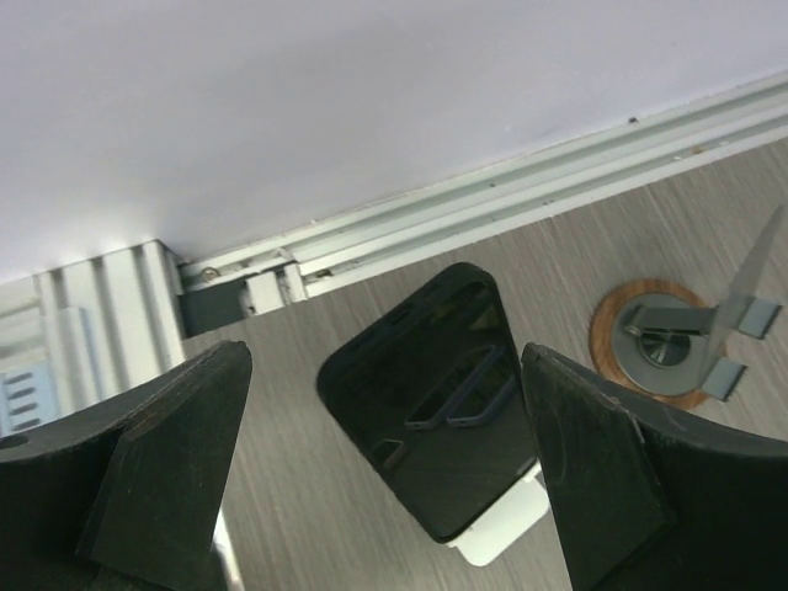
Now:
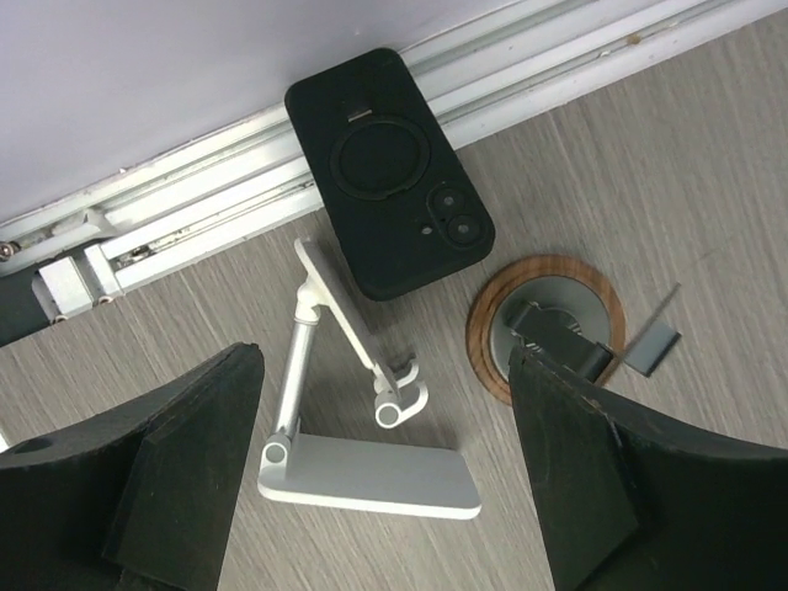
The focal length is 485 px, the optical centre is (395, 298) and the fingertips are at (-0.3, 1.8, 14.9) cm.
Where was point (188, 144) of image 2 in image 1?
[364, 207]
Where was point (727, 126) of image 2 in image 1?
[782, 201]
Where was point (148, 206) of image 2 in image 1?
[328, 246]
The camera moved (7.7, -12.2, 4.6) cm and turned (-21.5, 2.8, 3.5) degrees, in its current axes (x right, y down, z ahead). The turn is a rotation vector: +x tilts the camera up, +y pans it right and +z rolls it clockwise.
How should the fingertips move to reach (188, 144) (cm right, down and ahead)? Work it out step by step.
Same point in image 1: (364, 207)
Lens distortion: small
With the camera's turn undone = (364, 207) rotated by (21.5, -2.8, -3.5) degrees = (320, -4)
Disparity in y = -4 − 144 = -148 px
Pixels from centre = -4 − 298 = -302 px
Depth = (focal length × move down − pixels from centre × move ahead) ÷ disparity = (485 × (-12.2) − (-302) × 4.6) ÷ (-148) = (-5917 − (-1389.2)) ÷ (-148) = -4527.8 ÷ (-148) = 30.6 cm
Right of the camera = (x − centre x) × depth ÷ focal length = (188 − 395) × 30.6 ÷ 485 = -13.1 cm
Down from the camera = (y − centre y) × depth ÷ focal length = (144 − 298) × 30.6 ÷ 485 = -9.7 cm
From the fingertips = (right, down, depth) − fingertips = (-13.1, -9.7, 30.6) − (-0.3, 1.8, 14.9) = (-12.8, -11.5, 15.7) cm
Between the fingers? no
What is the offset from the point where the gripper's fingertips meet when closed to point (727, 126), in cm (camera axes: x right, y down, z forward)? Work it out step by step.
Same point in image 1: (782, 201)
Lens distortion: small
With the camera's turn undone = (782, 201) rotated by (21.5, -2.8, -3.5) degrees = (793, -34)
Disparity in y = -34 − 126 = -160 px
Pixels from centre = -34 − 298 = -332 px
Depth = (focal length × move down − pixels from centre × move ahead) ÷ disparity = (485 × (-12.2) − (-332) × 4.6) ÷ (-160) = (-5917 − (-1527.2)) ÷ (-160) = -4389.8 ÷ (-160) = 27.4 cm
Right of the camera ≈ 19.0 cm
Down from the camera ≈ -9.9 cm
From the fingertips = (right, down, depth) − fingertips = (19.0, -9.9, 27.4) − (-0.3, 1.8, 14.9) = (19.3, -11.7, 12.5) cm
Between the fingers? no
